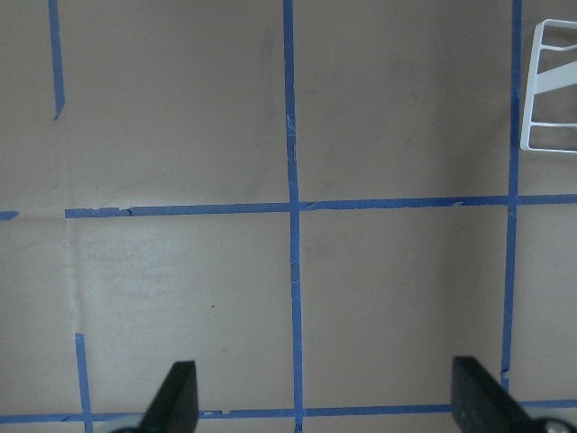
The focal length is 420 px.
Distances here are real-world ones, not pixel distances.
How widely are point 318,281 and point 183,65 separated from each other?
274 millimetres

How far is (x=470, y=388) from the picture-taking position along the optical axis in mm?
130

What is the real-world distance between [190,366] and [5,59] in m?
0.46

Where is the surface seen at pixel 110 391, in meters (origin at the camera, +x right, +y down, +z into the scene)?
(-0.208, 0.202, 0.483)

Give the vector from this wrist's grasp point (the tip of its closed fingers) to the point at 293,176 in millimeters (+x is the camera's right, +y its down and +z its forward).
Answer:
(-8, -101, 294)

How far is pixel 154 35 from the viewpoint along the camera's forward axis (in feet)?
1.43

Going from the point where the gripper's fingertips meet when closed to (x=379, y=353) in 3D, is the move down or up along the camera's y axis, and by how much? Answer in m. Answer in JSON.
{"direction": "down", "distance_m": 0.098}

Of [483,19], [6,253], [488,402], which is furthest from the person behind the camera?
[6,253]

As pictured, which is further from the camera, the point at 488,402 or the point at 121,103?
the point at 121,103

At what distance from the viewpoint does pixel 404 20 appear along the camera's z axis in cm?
43.4

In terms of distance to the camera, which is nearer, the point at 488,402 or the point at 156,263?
the point at 488,402

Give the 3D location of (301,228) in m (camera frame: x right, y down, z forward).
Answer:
(0.012, 0.013, 0.460)

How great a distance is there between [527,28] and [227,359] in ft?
1.58

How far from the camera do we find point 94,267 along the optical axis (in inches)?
18.34

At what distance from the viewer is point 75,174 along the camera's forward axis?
454 mm

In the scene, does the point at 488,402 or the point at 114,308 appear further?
the point at 114,308

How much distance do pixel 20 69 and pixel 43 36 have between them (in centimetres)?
4.3

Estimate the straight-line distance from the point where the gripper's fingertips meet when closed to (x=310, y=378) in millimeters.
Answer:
345

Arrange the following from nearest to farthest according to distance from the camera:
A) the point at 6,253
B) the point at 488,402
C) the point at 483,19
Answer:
the point at 488,402, the point at 483,19, the point at 6,253

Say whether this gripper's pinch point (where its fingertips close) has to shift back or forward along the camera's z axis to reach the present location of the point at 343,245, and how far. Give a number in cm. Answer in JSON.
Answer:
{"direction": "forward", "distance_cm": 30.3}

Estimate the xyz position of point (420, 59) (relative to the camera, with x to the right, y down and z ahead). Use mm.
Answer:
(136, -165, 439)

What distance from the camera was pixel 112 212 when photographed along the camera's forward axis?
0.46 meters

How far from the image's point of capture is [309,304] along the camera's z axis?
470mm

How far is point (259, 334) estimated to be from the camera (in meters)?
0.47

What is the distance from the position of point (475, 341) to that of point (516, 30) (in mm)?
339

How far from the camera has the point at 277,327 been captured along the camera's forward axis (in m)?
0.47

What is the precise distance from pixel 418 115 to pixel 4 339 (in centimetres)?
52.7
